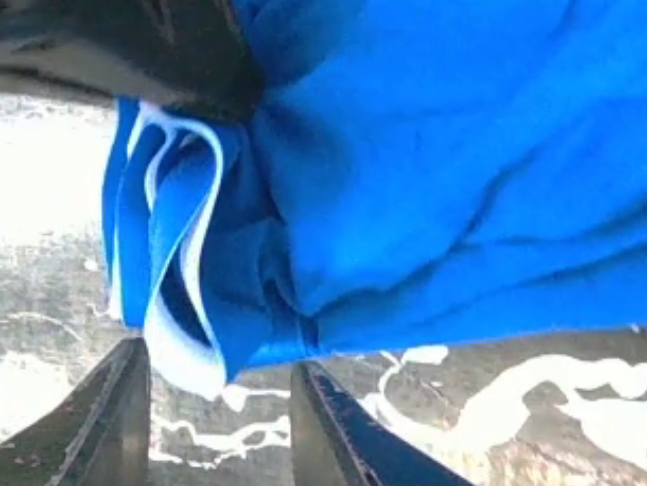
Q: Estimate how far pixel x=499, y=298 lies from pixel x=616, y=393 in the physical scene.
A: 38 millimetres.
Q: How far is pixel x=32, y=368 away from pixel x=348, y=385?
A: 112 millimetres.
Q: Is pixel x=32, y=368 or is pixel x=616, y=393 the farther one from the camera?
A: Pixel x=32, y=368.
